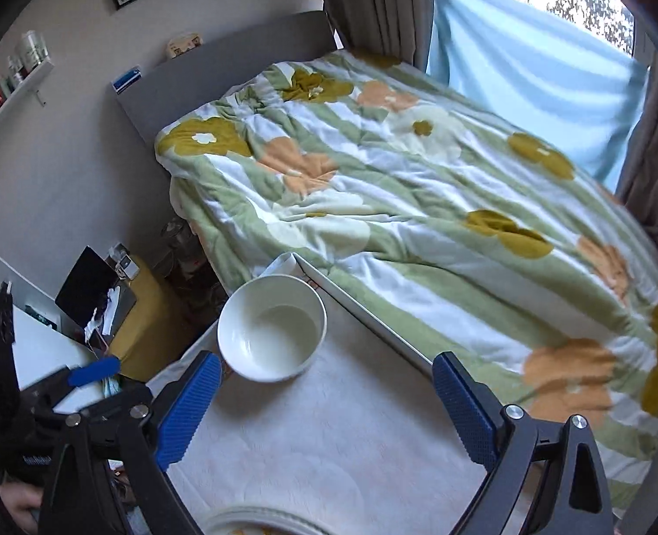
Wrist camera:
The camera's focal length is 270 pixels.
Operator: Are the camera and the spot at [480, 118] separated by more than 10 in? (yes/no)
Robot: yes
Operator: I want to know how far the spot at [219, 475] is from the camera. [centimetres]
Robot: 21.4
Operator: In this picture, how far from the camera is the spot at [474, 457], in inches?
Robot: 2.6
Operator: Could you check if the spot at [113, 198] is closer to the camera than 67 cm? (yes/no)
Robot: no
